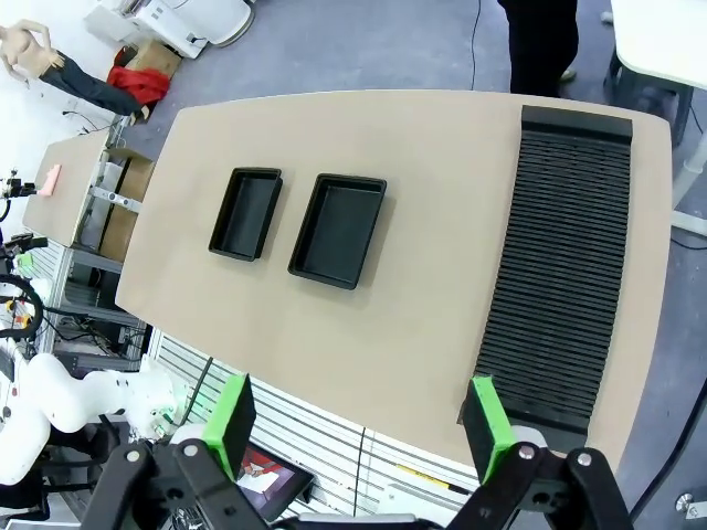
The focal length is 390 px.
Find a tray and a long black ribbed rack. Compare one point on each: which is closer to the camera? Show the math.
Tray: at (249, 203), depth: about 80.4 cm
Long black ribbed rack: at (548, 331), depth: about 48.7 cm
Compare the depths: 48.7 < 80.4
Answer: long black ribbed rack
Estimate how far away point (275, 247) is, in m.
0.75
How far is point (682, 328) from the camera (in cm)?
106.6
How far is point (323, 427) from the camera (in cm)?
77.0
